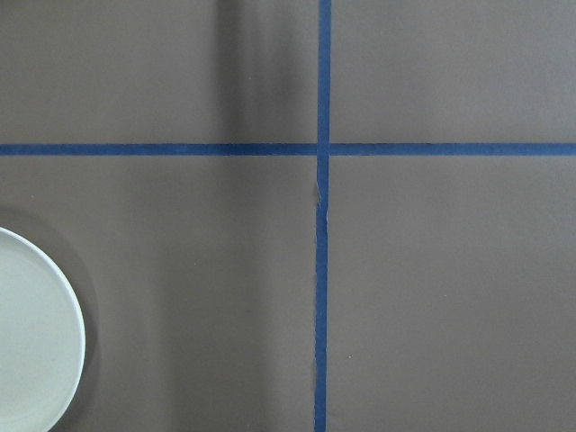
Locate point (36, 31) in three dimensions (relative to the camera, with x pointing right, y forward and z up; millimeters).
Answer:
(-219, 359, 158)

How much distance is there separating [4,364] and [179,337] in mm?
162

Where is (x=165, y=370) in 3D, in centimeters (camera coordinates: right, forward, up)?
(-10.9, 36.7, -13.8)

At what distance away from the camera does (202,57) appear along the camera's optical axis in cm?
35.2

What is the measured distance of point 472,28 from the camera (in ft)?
1.110

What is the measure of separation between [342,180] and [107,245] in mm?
212

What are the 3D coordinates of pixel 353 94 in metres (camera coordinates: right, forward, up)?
(0.053, 0.346, 0.100)

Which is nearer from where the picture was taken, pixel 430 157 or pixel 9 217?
pixel 430 157

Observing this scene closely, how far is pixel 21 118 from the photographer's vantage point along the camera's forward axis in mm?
363

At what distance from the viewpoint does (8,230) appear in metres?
0.344

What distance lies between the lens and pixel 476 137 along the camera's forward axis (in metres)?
0.342

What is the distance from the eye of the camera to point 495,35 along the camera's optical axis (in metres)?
0.338

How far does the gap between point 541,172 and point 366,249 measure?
156mm

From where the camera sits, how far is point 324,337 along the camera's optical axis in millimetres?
357

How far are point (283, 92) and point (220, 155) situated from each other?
0.245ft

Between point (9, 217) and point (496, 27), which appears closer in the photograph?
point (496, 27)

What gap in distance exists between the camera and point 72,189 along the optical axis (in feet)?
1.194

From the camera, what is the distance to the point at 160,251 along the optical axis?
1.188ft

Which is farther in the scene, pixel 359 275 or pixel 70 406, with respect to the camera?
pixel 70 406

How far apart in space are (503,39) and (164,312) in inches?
14.39

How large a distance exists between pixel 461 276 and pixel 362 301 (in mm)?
85
